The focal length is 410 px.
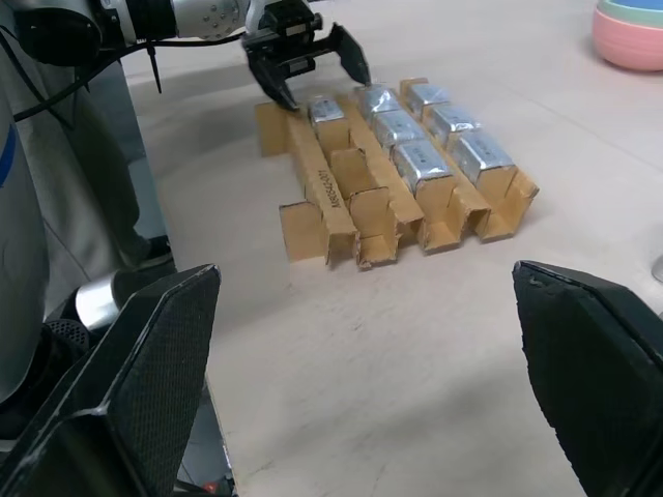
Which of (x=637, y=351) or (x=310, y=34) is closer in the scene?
(x=637, y=351)

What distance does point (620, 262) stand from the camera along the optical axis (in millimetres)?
265

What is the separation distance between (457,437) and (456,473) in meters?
0.016

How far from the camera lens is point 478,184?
0.271 meters

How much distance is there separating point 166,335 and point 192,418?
0.020m

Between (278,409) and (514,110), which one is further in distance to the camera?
(514,110)

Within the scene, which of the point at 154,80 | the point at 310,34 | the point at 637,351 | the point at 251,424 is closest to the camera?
the point at 637,351

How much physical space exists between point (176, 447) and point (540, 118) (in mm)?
442

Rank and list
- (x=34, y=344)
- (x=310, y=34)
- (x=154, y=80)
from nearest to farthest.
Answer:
(x=34, y=344), (x=310, y=34), (x=154, y=80)

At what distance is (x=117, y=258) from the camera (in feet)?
2.822

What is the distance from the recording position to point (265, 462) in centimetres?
18.9

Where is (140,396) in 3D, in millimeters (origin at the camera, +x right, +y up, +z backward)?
(-28, -22, -61)

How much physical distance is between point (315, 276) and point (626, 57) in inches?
16.70

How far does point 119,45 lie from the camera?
336 millimetres

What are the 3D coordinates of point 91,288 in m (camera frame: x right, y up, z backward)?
(-0.232, -0.042, -0.404)

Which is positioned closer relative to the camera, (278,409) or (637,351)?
(637,351)

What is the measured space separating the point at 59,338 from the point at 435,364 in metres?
0.297

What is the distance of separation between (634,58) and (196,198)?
46.7 centimetres

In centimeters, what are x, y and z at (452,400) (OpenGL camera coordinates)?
(6.3, -7.7, -20.3)

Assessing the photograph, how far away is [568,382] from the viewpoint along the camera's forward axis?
0.076 m

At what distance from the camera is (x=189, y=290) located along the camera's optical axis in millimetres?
82

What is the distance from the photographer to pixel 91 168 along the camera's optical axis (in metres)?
0.851

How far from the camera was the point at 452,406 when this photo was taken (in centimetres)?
20.1
